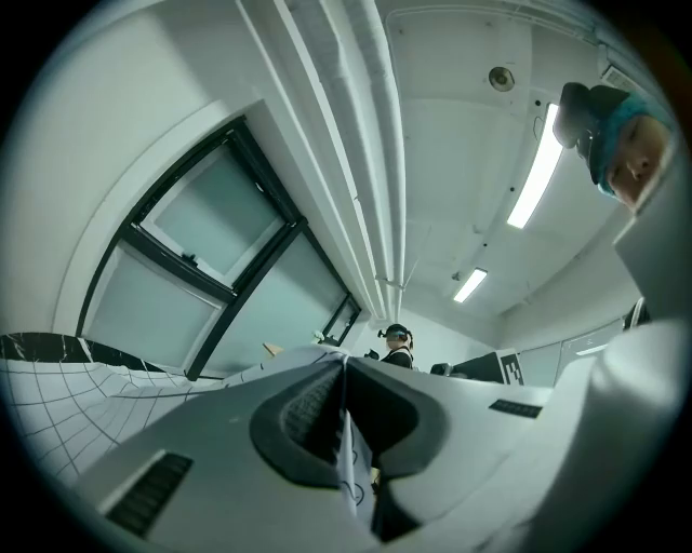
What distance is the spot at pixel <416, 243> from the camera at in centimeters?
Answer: 313 centimeters
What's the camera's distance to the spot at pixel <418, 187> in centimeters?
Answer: 208 centimeters
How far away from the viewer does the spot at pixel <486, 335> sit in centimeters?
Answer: 345 centimeters
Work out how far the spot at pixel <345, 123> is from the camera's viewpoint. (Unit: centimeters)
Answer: 65 centimeters
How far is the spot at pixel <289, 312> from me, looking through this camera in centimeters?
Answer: 177 centimeters
